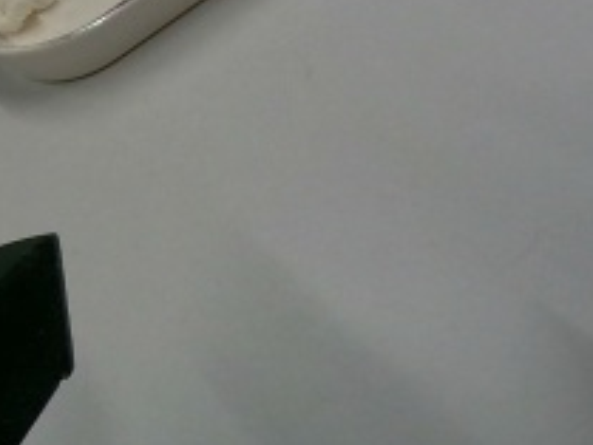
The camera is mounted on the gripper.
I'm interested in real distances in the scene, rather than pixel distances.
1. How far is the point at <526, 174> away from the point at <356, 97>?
48 mm.
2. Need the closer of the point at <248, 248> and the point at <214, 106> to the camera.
The point at <248, 248>.
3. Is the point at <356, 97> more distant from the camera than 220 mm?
No.
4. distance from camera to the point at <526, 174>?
139 mm.
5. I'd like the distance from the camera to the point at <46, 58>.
172 mm.
